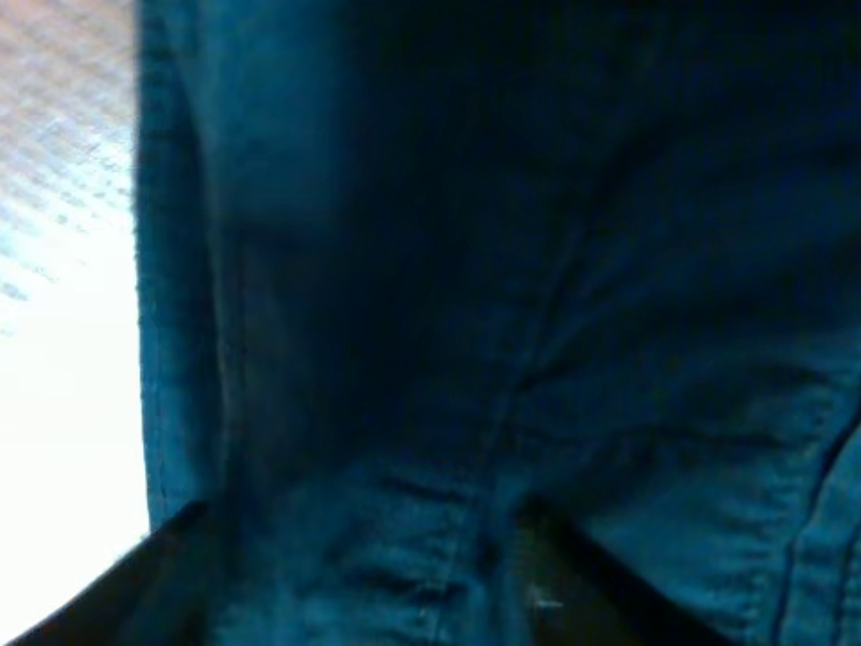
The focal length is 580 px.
<question>what's the in-plane offset to the navy garment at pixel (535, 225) from the tool tip's line
A) 27mm to the left; 46mm down B) 27mm to the right; 46mm down C) 27mm to the right; 46mm up D) 27mm to the left; 46mm up</question>
<answer>C</answer>
<question>Along the gripper's forward direction, how far do the fingertips have left to the navy garment?
A) 17mm B) 34mm</question>
<answer>A</answer>
